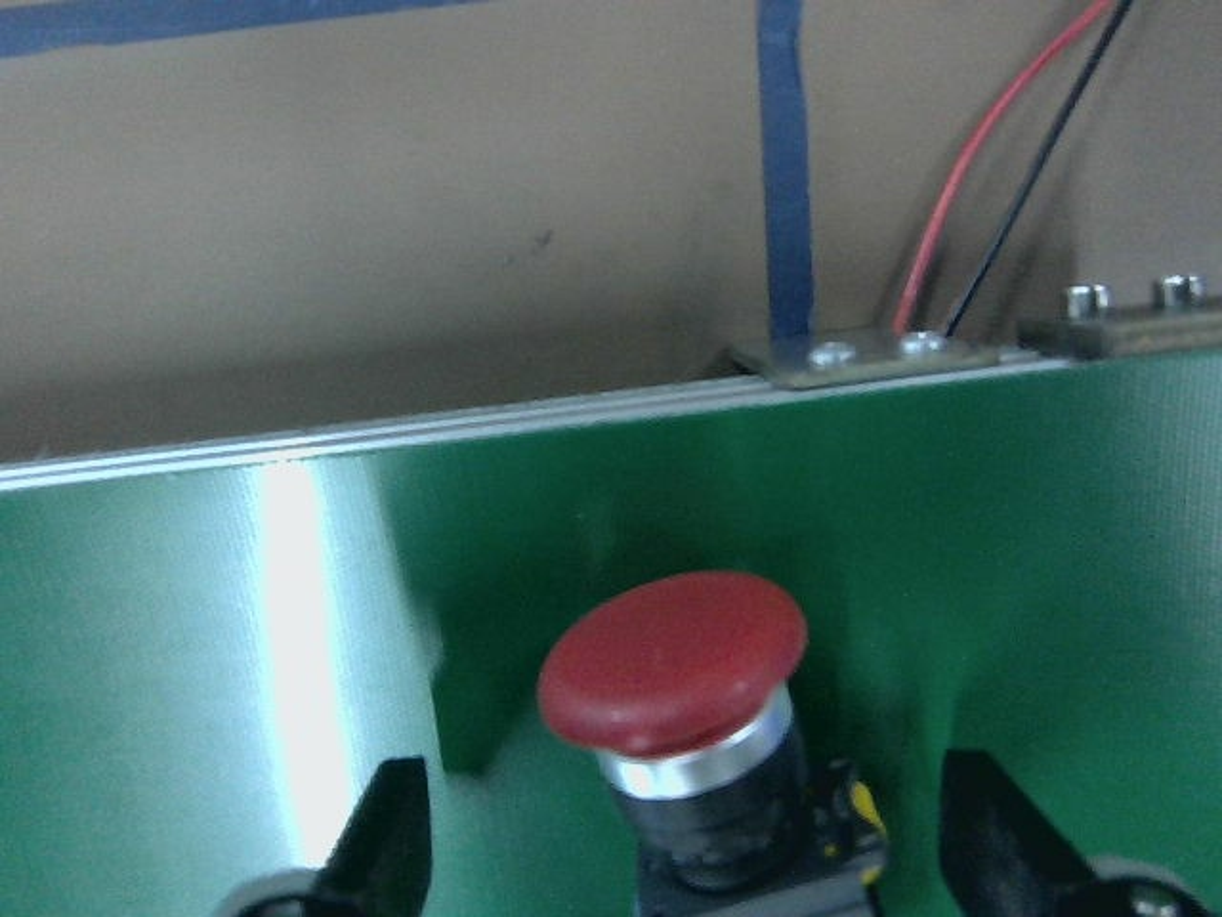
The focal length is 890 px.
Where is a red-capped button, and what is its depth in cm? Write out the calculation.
Pixel: (676, 660)
Edges: (551, 727), (795, 605)
Apparent size = sqrt((795 - 551)^2 + (727 - 605)^2) = 273 px
Physical size ≈ 4.0 cm
Distance = focal length * physical size / apparent size = 890 * 4.0 / 273 = 13.0 cm
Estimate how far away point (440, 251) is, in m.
0.203
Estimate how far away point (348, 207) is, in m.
0.201
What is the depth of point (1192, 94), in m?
0.195
